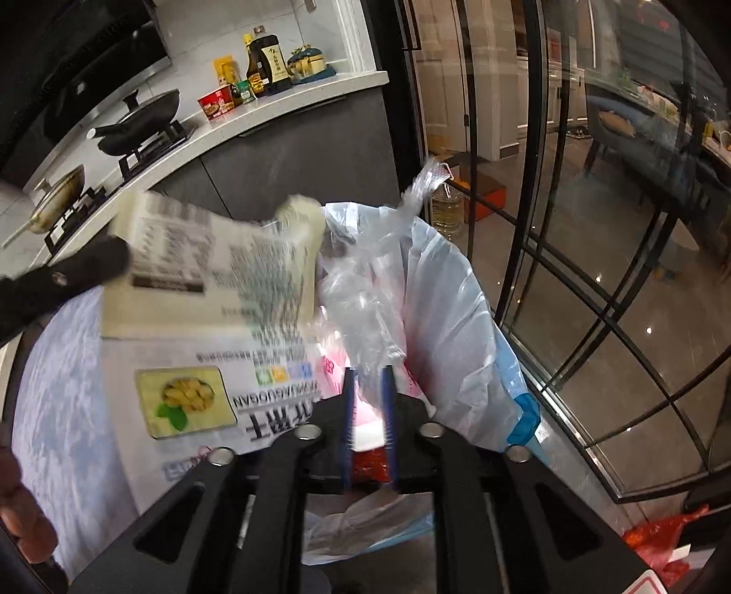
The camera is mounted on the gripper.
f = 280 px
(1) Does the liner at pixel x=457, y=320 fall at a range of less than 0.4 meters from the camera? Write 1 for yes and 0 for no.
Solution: 1
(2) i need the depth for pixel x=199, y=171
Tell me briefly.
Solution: 0.543 meters from the camera.
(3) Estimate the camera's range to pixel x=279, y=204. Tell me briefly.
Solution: Estimated at 0.717 meters.
